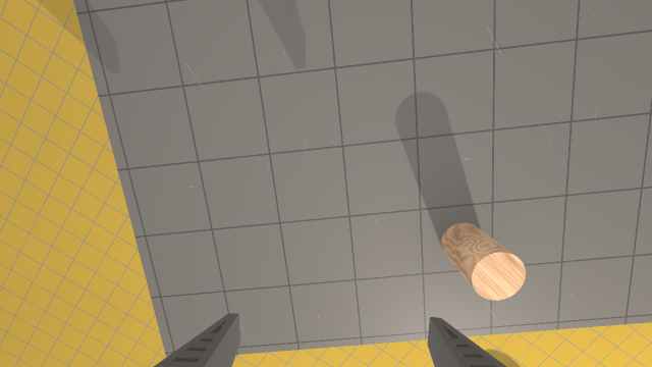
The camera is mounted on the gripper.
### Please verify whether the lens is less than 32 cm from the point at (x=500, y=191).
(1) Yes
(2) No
1

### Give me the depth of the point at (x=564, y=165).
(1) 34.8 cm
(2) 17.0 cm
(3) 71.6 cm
2

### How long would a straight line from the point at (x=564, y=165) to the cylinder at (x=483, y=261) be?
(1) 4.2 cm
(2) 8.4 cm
2

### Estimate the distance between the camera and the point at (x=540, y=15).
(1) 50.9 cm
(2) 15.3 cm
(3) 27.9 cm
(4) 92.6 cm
2

